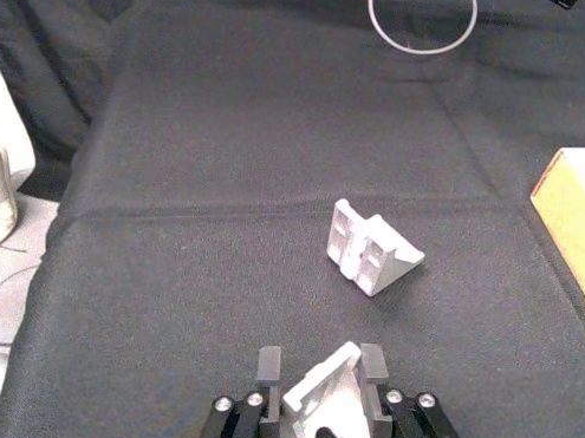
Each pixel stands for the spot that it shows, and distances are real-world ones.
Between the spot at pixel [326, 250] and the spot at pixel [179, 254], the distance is 8 cm.
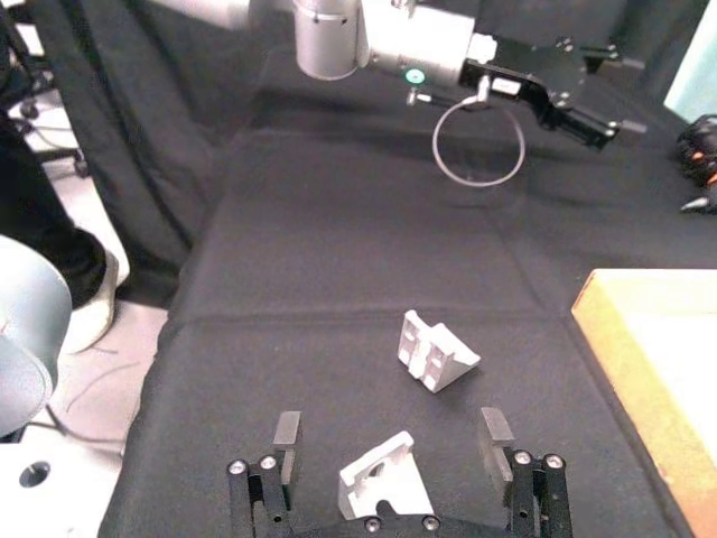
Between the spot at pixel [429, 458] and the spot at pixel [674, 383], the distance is 17 cm.
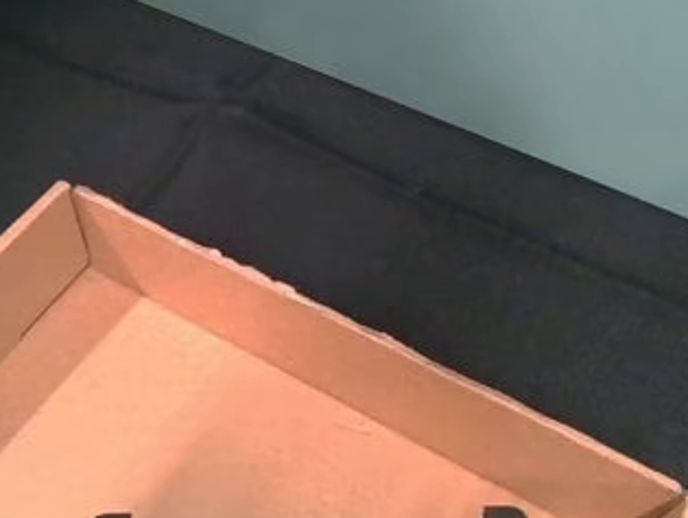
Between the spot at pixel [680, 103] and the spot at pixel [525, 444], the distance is 43 cm.
